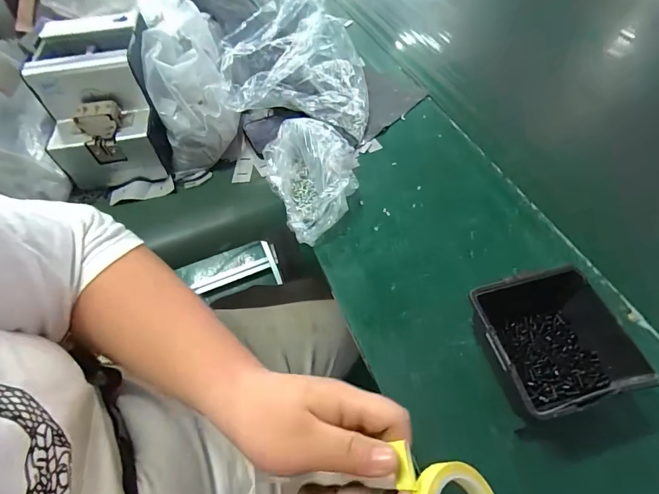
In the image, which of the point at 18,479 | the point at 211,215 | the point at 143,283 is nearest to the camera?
the point at 18,479

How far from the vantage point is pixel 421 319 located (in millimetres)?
410

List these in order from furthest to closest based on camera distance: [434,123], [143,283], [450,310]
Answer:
[434,123] > [450,310] > [143,283]

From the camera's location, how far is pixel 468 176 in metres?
0.513

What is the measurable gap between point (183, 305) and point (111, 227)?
10.0 cm

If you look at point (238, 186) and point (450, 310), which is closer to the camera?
point (450, 310)

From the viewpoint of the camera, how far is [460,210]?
0.484 metres

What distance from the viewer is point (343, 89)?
0.622 m

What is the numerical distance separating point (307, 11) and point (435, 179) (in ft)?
0.998

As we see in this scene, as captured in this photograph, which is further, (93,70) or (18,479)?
(93,70)

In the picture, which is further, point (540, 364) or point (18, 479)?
point (540, 364)

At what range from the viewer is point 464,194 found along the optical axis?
0.497m

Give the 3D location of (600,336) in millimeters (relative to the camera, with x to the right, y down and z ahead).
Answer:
(263, 87, 365)

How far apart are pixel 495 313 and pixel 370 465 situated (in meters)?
0.235

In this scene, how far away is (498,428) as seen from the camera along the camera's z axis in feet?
1.121

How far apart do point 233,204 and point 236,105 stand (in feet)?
0.436

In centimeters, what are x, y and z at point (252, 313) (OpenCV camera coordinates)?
(-11.7, 9.9, 55.9)

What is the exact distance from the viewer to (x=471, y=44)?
161.9 cm

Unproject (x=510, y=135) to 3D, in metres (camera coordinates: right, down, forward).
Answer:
(0.962, -0.596, 1.987)

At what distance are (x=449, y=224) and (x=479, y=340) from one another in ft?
0.503

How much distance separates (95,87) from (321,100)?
0.988ft

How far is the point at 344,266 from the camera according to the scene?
0.447 m

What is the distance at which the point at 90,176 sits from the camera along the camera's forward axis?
0.506 m
